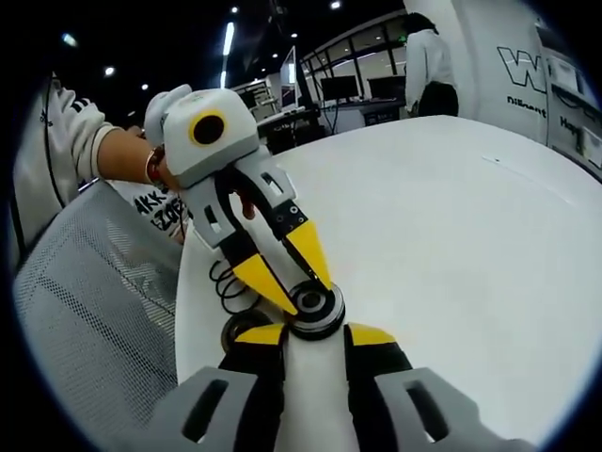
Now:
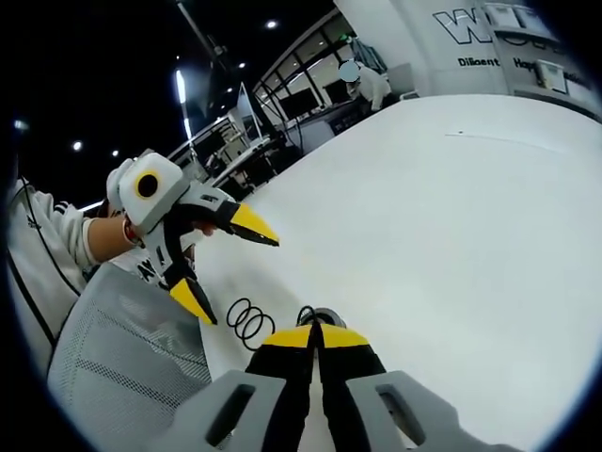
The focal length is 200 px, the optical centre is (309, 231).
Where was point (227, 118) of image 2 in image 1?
[264, 81]
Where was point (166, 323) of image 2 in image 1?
[148, 263]
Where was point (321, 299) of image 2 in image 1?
hidden
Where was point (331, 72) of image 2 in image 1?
[379, 68]
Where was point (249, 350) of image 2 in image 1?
[225, 311]
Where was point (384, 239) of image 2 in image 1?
[406, 234]
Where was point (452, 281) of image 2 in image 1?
[470, 298]
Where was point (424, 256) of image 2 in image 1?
[446, 264]
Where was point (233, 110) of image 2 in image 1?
[273, 76]
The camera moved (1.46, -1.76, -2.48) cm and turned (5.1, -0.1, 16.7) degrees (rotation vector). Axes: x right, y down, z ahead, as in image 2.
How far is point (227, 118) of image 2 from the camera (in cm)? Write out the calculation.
Match in image 1: (264, 81)
Lens distortion: too large to triangulate
Depth by eye ≈ 433.2 cm
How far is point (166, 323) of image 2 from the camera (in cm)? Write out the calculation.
Match in image 1: (148, 263)
Lens distortion: too large to triangulate
Depth by eye ≈ 22.0 cm
